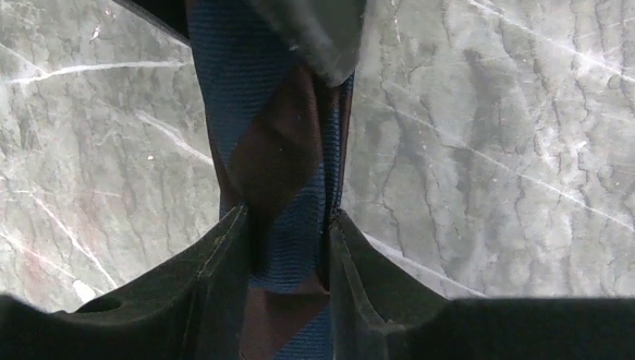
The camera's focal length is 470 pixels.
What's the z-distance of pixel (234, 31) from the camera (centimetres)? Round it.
Around 12 cm.

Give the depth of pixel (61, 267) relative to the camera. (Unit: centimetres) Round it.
Around 19 cm.

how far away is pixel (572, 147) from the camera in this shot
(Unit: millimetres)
Around 131 mm.

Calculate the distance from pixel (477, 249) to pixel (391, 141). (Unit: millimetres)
Around 42 mm.

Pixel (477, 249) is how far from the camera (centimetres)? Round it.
Around 15 cm.

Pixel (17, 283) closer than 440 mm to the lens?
Yep.

